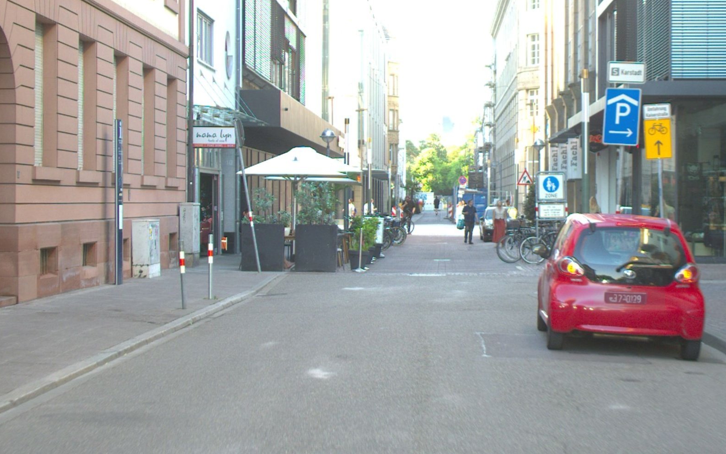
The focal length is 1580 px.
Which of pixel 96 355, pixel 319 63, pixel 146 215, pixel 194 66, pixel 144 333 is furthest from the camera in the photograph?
pixel 319 63

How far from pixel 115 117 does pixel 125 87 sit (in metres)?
0.97

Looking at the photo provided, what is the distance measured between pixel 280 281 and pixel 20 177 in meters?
9.40

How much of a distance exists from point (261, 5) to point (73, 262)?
2321 centimetres

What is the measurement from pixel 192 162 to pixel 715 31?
12296 mm

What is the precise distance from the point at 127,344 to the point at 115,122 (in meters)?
10.3

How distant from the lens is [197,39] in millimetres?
35294

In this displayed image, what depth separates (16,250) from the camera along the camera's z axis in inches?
848

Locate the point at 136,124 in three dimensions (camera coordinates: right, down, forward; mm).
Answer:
(-4182, -1879, 29143)

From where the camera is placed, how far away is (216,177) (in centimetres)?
4129

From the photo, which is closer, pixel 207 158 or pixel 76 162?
pixel 76 162

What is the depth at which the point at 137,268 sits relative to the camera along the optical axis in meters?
28.7

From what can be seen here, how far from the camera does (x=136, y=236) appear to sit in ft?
93.7

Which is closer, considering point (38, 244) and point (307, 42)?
point (38, 244)

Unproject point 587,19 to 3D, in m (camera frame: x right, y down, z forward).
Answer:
(9.22, -8.49, 64.88)

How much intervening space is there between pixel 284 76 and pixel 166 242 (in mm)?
22397

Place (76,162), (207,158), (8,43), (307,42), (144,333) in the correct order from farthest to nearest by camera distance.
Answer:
1. (307,42)
2. (207,158)
3. (76,162)
4. (8,43)
5. (144,333)

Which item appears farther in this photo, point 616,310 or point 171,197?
point 171,197

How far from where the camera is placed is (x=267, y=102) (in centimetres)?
4457

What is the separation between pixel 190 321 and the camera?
2042 centimetres

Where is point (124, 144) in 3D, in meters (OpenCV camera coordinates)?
(-4.19, -1.44, 27.63)

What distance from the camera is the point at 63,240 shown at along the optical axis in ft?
76.1

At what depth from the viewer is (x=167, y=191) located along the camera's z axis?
31.9 metres
